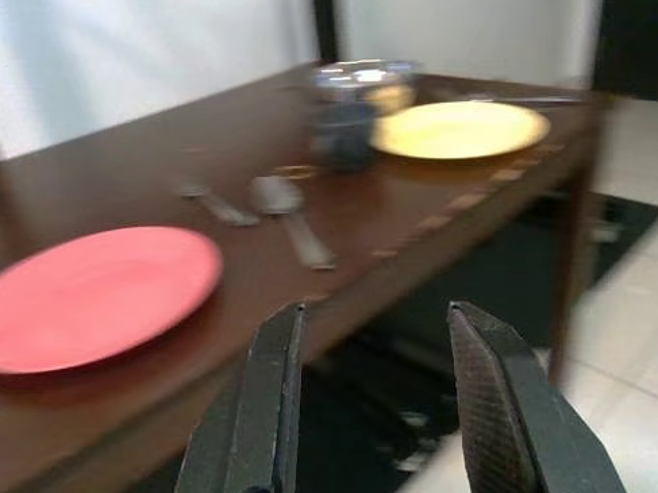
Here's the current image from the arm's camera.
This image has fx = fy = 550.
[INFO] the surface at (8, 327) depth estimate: 401 millimetres
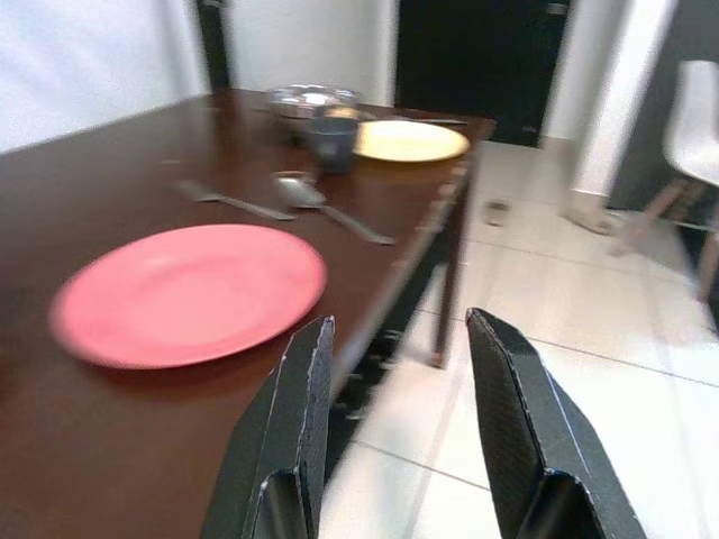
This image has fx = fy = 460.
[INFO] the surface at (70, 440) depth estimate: 264 millimetres
